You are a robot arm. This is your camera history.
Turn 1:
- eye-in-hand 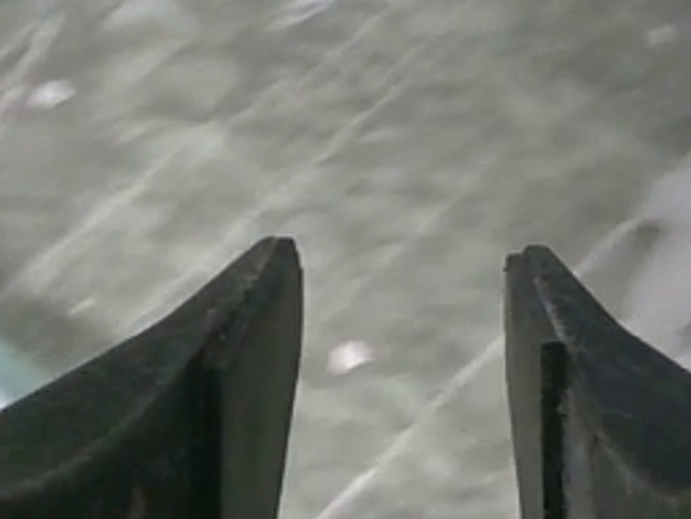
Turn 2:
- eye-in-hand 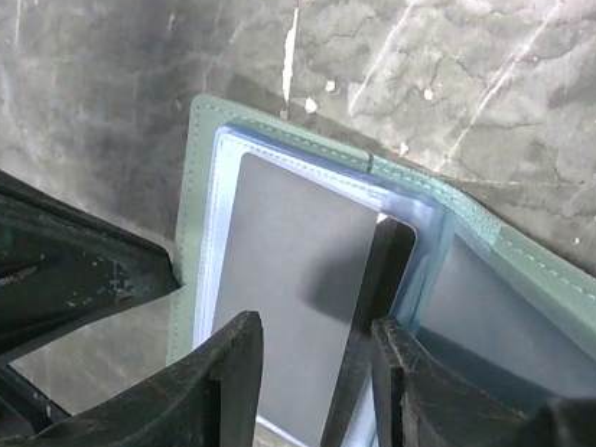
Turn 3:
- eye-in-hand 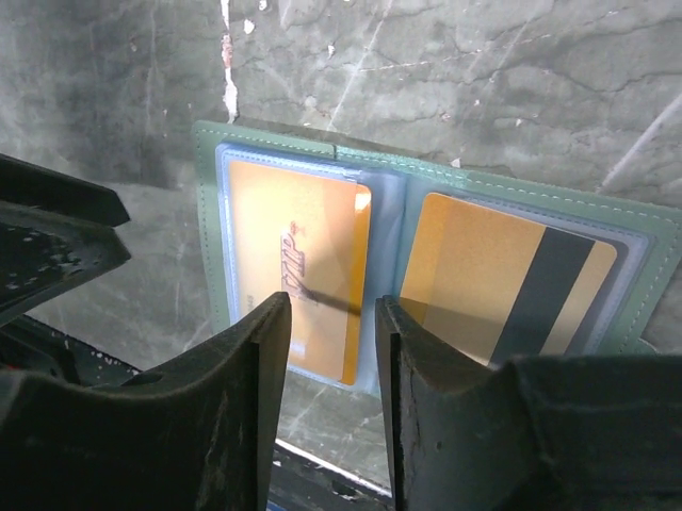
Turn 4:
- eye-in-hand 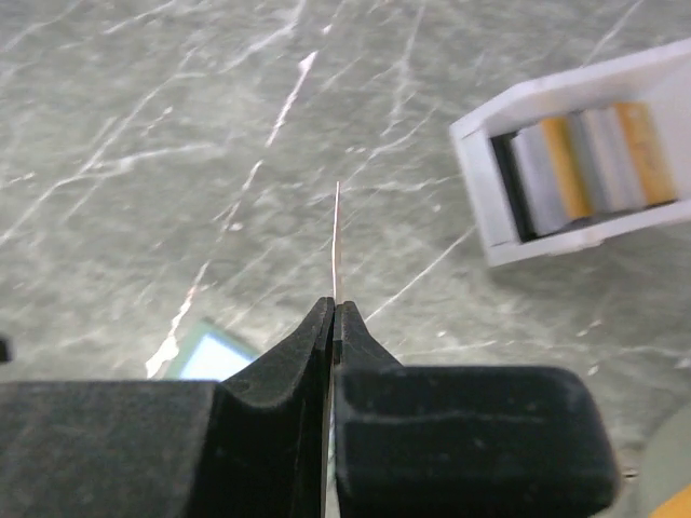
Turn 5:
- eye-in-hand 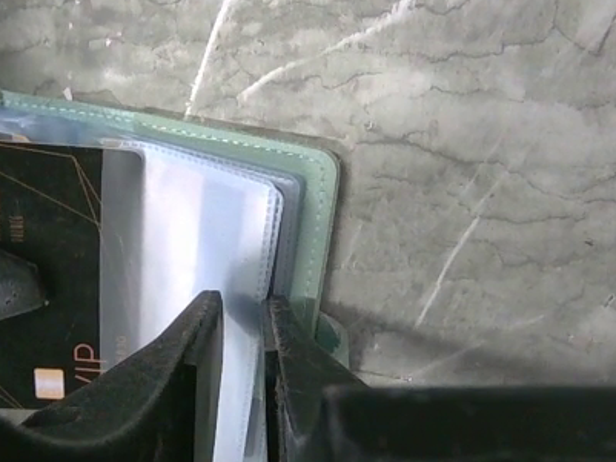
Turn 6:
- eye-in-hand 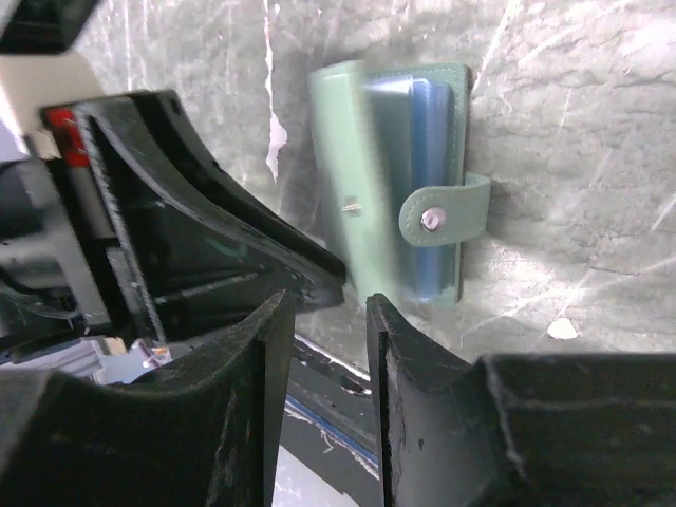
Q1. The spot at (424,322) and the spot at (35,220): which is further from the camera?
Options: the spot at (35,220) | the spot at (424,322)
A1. the spot at (424,322)

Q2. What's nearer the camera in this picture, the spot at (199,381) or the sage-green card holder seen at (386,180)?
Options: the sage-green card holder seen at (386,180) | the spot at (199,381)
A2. the spot at (199,381)

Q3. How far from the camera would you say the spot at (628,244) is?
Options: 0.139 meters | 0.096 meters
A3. 0.139 meters

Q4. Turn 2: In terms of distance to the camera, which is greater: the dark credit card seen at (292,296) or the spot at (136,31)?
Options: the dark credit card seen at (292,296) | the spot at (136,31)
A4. the spot at (136,31)

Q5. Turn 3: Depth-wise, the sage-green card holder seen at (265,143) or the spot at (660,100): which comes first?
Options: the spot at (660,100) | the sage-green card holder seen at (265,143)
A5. the spot at (660,100)

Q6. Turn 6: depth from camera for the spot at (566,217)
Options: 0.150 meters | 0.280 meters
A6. 0.150 meters

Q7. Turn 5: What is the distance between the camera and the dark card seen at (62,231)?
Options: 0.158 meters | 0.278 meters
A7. 0.158 meters

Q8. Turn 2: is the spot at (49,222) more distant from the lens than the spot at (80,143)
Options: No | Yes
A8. No

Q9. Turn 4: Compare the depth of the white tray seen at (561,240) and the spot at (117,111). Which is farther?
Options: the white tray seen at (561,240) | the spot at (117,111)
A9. the spot at (117,111)

